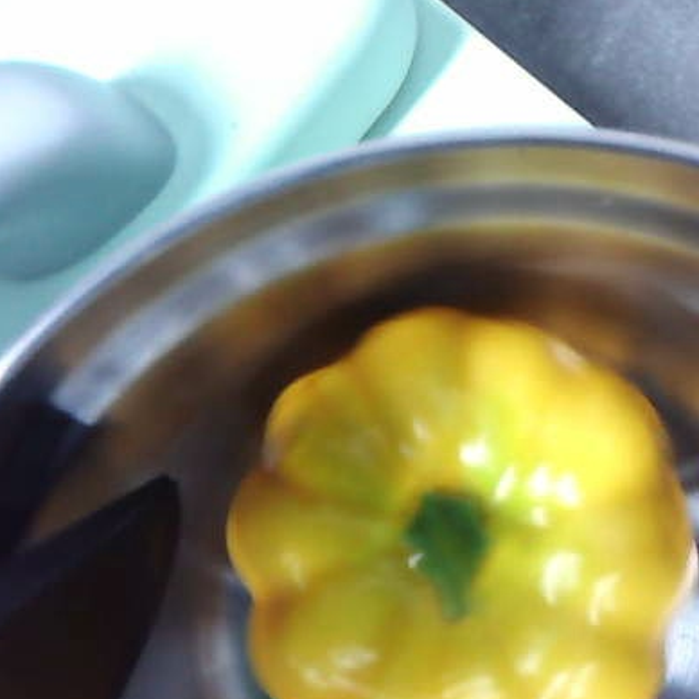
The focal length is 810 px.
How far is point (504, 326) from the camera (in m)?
0.128
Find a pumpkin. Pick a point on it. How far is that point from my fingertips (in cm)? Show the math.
Where the fingertips would meet: pixel (462, 501), depth ≈ 12.3 cm
Pumpkin: pixel (460, 530), depth ≈ 11.8 cm
Ahead = object depth - fingertip depth = 11.8 - 12.3 = -0.5 cm
Right of the fingertips ≈ 0.0 cm
Down from the fingertips ≈ 0.3 cm
Straight-line distance = √(ahead² + right² + down²) = √((-0.5)² + 0.0² + 0.3²) = 0.6 cm
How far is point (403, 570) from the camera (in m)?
0.120
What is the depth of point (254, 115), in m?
0.135
